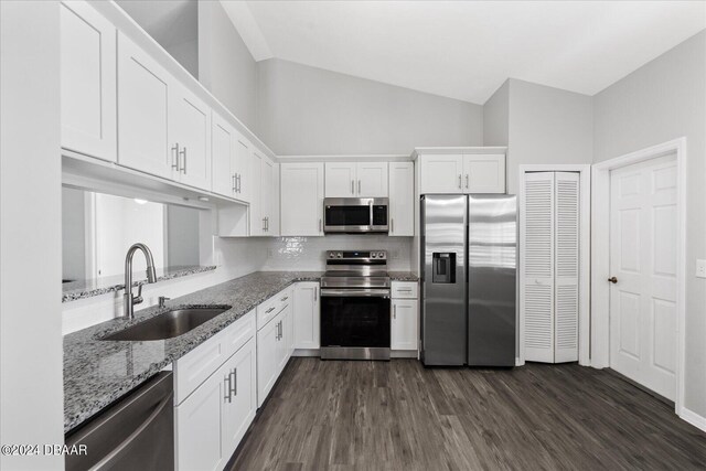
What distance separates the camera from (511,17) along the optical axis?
2.44 metres

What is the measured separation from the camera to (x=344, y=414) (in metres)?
2.36

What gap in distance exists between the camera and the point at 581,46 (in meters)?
2.58

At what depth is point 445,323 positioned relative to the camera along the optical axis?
10.4ft

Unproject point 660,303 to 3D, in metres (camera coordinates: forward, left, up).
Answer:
(2.60, -2.64, -0.59)

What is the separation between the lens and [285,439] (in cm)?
207

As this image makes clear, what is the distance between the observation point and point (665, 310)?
2.55 meters

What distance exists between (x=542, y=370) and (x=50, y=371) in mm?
3792

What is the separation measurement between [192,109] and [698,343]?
3879 mm

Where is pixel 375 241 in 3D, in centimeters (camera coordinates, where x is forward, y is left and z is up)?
(394, -29, -7)

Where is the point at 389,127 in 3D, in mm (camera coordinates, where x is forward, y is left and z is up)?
(3988, -486, 1423)

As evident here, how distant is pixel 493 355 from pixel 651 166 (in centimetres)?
224

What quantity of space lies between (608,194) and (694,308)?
1316 mm

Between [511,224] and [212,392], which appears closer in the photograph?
[212,392]

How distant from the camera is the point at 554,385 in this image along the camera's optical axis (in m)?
2.81

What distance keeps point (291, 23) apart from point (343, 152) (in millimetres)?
1489

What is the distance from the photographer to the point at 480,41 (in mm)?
2779

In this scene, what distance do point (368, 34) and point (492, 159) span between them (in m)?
1.83

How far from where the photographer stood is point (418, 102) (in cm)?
397

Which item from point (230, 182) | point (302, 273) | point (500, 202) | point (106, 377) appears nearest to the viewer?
point (106, 377)

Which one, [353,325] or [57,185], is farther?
[353,325]

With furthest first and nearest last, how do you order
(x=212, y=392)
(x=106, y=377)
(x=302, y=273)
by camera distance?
1. (x=302, y=273)
2. (x=212, y=392)
3. (x=106, y=377)

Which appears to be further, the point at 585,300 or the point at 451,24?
the point at 585,300
